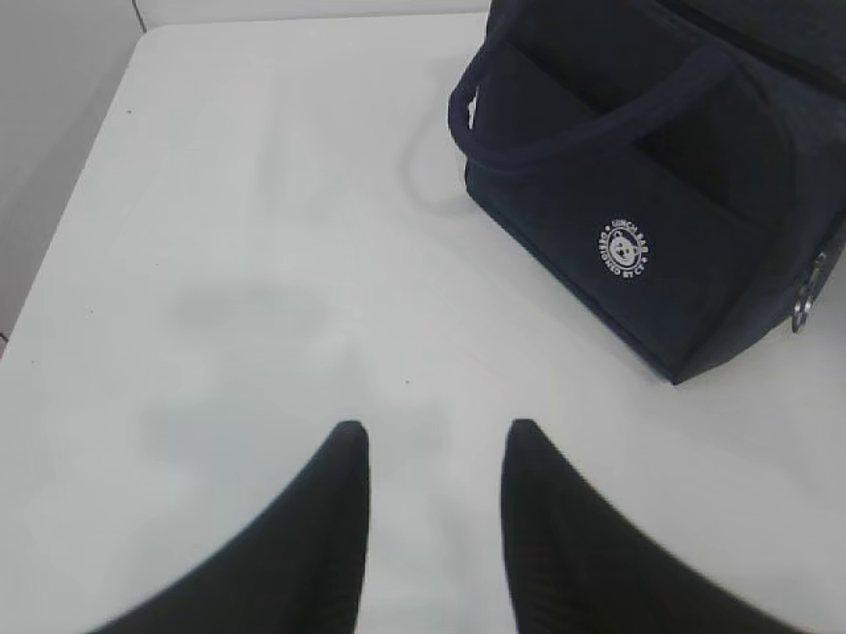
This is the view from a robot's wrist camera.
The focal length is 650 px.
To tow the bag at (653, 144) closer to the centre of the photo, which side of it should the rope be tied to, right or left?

left

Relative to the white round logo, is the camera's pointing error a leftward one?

yes

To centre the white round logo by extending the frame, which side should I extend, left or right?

right

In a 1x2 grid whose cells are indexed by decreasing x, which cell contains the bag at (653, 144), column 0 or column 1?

column 0

